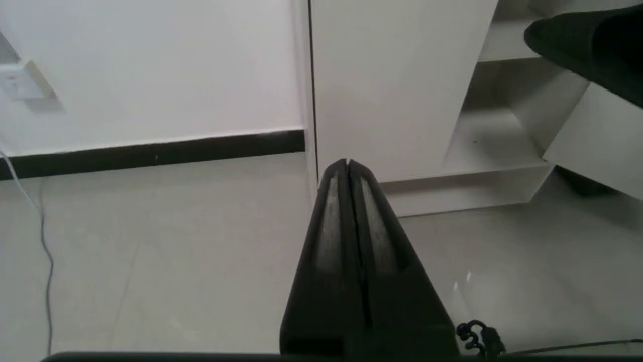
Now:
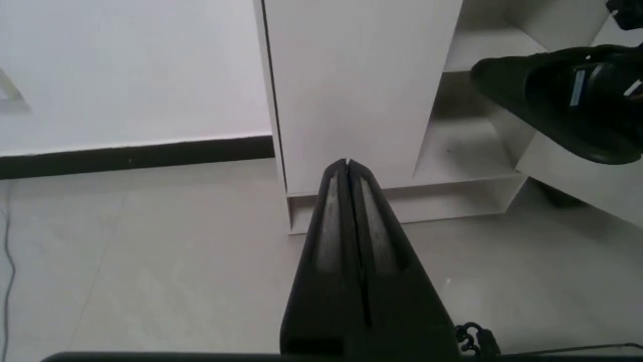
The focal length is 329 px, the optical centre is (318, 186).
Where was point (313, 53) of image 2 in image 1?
[354, 45]
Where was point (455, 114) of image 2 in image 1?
[479, 105]
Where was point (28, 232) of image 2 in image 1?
[63, 228]
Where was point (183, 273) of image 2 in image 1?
[216, 265]
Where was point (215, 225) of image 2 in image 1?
[244, 219]
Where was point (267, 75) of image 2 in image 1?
[308, 68]
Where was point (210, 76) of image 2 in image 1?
[238, 72]
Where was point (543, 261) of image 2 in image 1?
[570, 250]
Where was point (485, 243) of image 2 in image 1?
[511, 233]
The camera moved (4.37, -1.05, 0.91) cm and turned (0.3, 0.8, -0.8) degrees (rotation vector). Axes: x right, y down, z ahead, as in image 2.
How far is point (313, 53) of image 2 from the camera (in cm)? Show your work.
Match in image 1: (354, 45)
Lens distortion: small
Corrected for the turn = (354, 45) rotated by (-0.3, -0.8, 0.8) degrees = (351, 48)
Shift in x = 351 − 313 = 38 px
Pixels from centre = 351 − 318 = 33 px
Depth = (focal length × move right − pixels from centre × move ahead) / shift = (329 × 4.37 − 33 × 0.91) / 38 = (1437.73 − 30.03) / 38 = 1407.7 / 38 = 37.0 cm
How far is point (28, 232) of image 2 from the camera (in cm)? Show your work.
Match in image 1: (63, 228)
Lens distortion: small
Corrected for the turn = (63, 228) rotated by (-0.3, -0.8, 0.8) degrees = (55, 227)
Shift in x = 55 − 28 = 27 px
Pixels from centre = 55 − 318 = -263 px
Depth = (focal length × move right − pixels from centre × move ahead) / shift = (329 × 4.37 − (-263) × 0.91) / 27 = (1437.73 − (-239.33)) / 27 = 1677.06 / 27 = 62.1 cm
